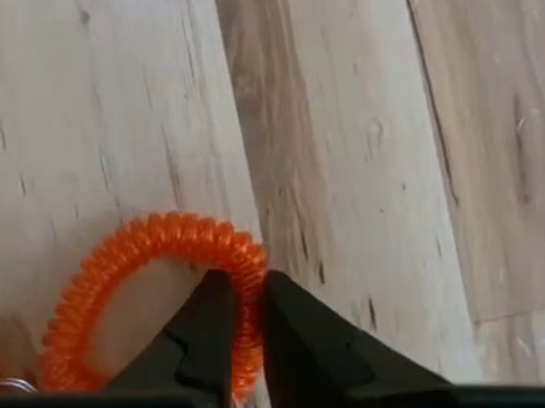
Q1. Tell me the distance from the camera to the orange keychain located at (165, 288). Give it in mm.
A1. It's about 95 mm away.

Q2. How far into the scene is the spot at pixel (18, 285), counting from the camera (mm)?
A2. It's 90 mm away.

Q3. I'd like to know the distance between the spot at pixel (386, 226) and the orange keychain located at (165, 288). Give it in mm.
A3. roughly 47 mm

Q4. Find the depth of the spot at pixel (40, 352). Give it in mm.
A4. 89 mm from the camera.

Q5. Please report the distance between the lens and the spot at pixel (276, 248). Give it in mm.
A5. It's 99 mm away.

Q6. Estimate the true distance between the spot at pixel (8, 39) and the spot at pixel (193, 261). Give it in mm.
A6. My estimate is 58 mm.

